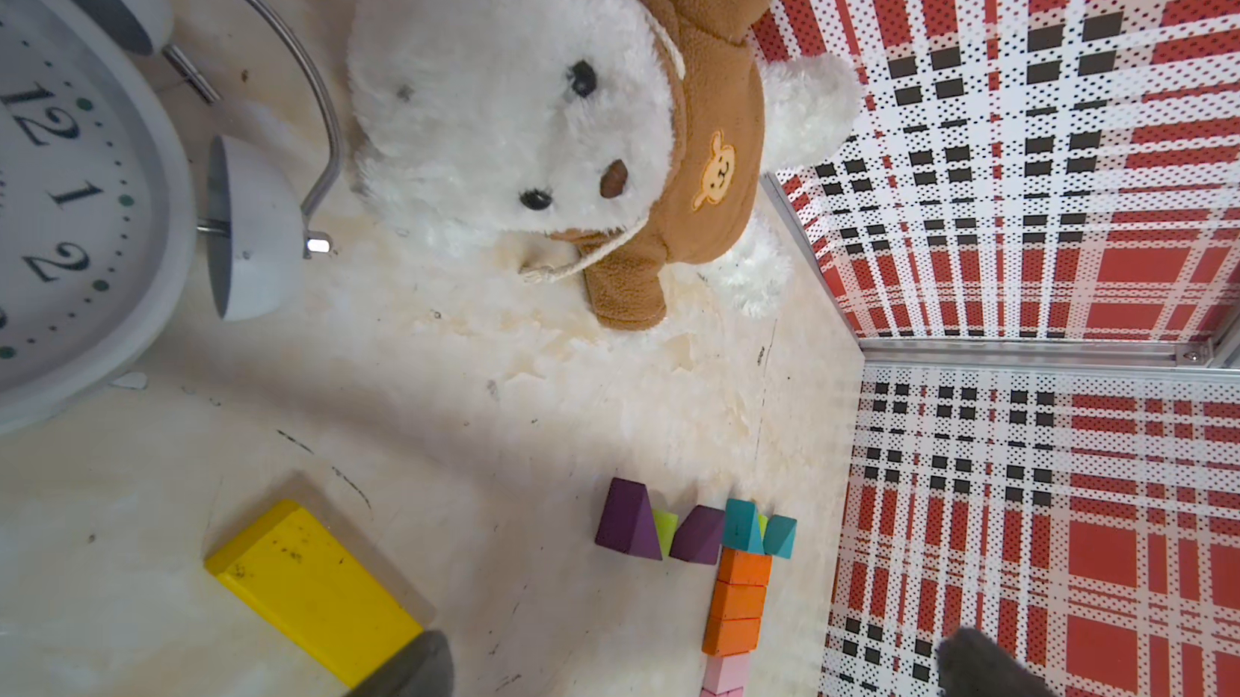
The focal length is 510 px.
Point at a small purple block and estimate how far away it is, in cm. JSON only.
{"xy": [699, 532], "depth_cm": 40.6}
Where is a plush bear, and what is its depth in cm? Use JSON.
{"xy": [570, 105], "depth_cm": 18.2}
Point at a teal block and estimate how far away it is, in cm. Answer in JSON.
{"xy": [779, 538], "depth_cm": 52.8}
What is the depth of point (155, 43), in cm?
12.8
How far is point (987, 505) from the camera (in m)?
0.747
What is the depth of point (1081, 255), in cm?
57.4
